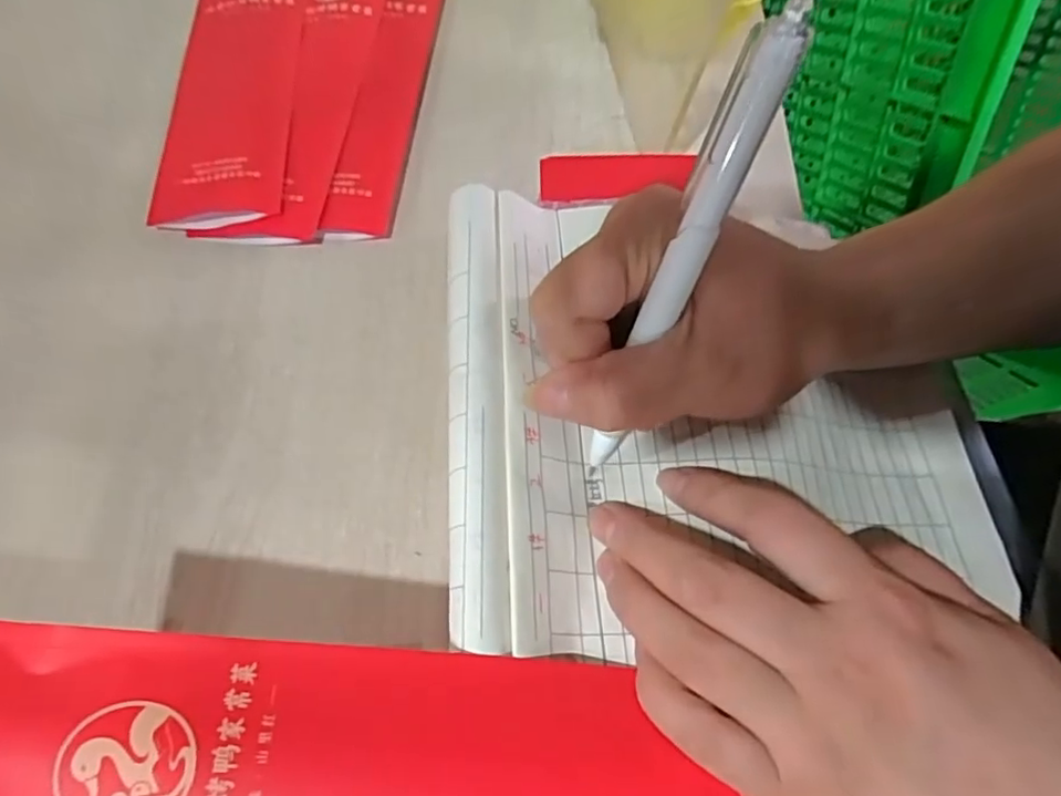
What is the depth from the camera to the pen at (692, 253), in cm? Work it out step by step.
Edge pixels: (803, 0), (588, 462)
Physical span across the view ~ 15.5 cm
Apparent span = sqrt((803 - 588)**2 + (462 - 0)**2) = 510 px
Focal length ~ 640 px
Depth = focal length * physical span / apparent span = 640 * 15.5 / 510 = 19.5 cm
